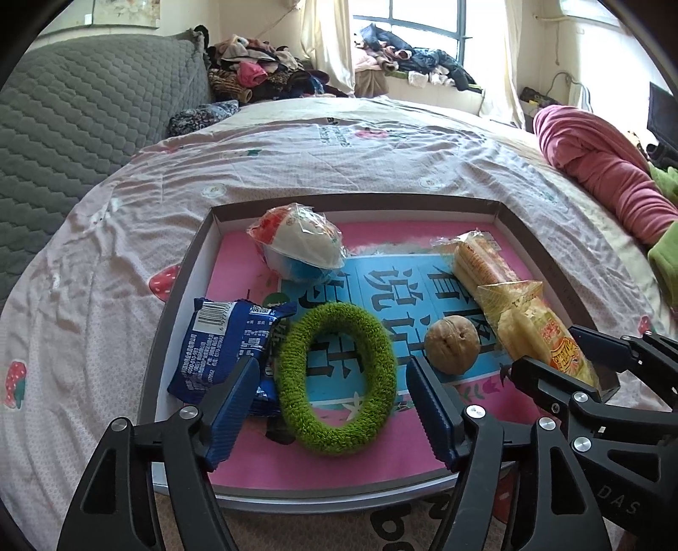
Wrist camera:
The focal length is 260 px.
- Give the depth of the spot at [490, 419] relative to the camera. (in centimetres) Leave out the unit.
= 6.6
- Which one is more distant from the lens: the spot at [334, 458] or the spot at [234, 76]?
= spot at [234, 76]
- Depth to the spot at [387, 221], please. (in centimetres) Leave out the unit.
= 24.8
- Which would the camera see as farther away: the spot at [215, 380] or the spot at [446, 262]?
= spot at [446, 262]
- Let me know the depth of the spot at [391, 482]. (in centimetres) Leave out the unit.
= 10.6
